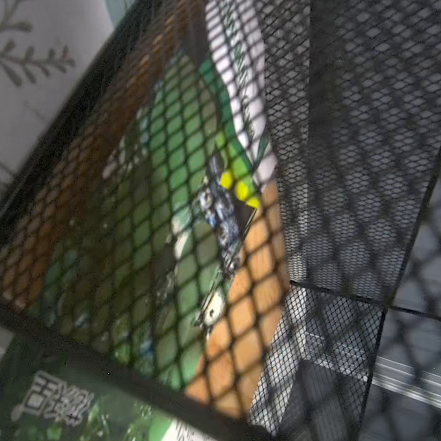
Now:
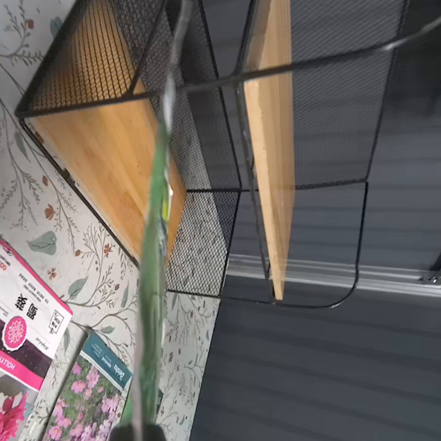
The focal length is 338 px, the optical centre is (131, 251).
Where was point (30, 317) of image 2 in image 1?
out of view
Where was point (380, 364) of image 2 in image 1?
out of view
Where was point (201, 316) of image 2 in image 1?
hidden
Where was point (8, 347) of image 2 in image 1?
out of view
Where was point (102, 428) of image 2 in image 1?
out of view
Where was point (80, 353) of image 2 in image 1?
out of view
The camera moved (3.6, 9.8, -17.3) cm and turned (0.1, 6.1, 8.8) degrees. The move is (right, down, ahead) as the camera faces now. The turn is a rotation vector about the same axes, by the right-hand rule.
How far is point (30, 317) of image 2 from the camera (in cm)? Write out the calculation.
In image 1: out of view, so can't triangulate
Depth by eye ≈ 27.1 cm
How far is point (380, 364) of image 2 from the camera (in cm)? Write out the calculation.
In image 1: out of view, so can't triangulate
Depth by eye ≈ 67.4 cm
